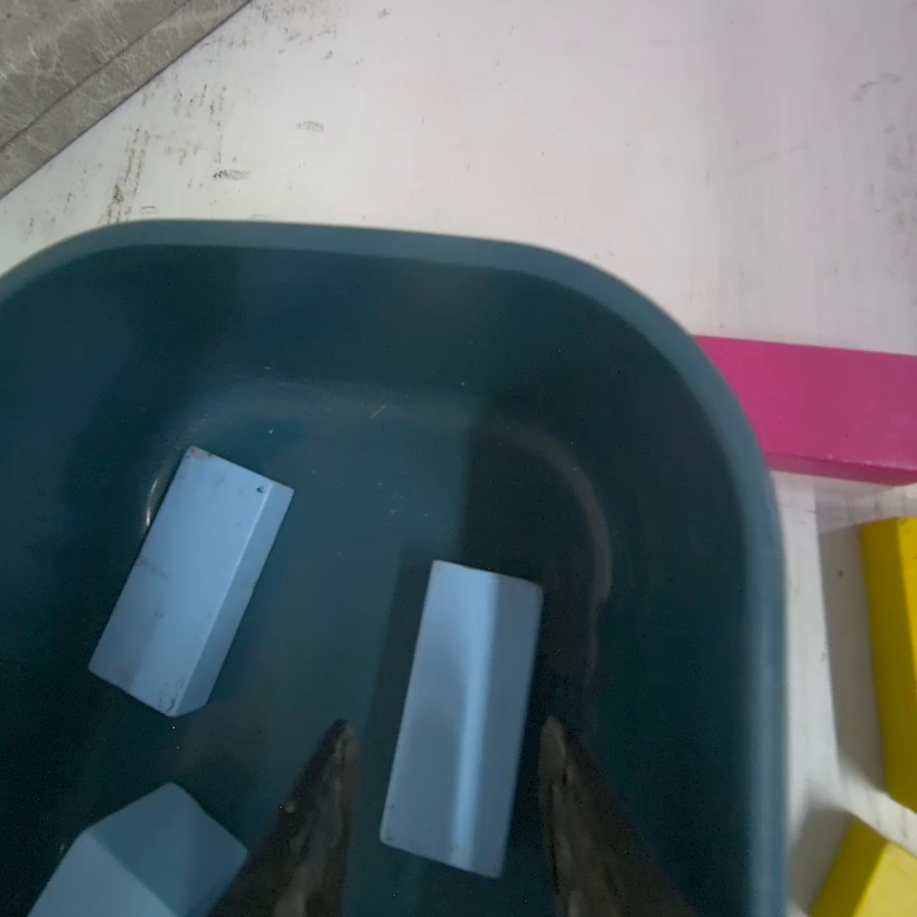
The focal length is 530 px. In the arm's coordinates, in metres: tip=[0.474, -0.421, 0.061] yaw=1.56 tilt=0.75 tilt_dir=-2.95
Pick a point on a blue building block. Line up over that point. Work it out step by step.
Blue building block: pixel (463, 718)
Where the gripper would land: (477, 708)
Error right in the image ≈ -0.003 m
Error up in the image ≈ -0.002 m
Image right, in the arm's axes = (cos(yaw), sin(yaw)) = (cos(1.56), sin(1.56)) = (0.011, 1.000)
Image up, in the arm's axes = (-sin(yaw), cos(yaw)) = (-1.000, 0.011)
Move = error right · image right + error up · image up = -0.003 · (0.011, 1.000) + (-0.002) · (-1.000, 0.011) = (0.002, -0.003) m
Target = tip + move = (0.474, -0.421) + (0.002, -0.003) = (0.476, -0.424) m
Length of the move = √(0.002² + (-0.003)²) = 0.004 m
Lined up before moving (within 0.02 m)? 0.004 < 0.02, so yes
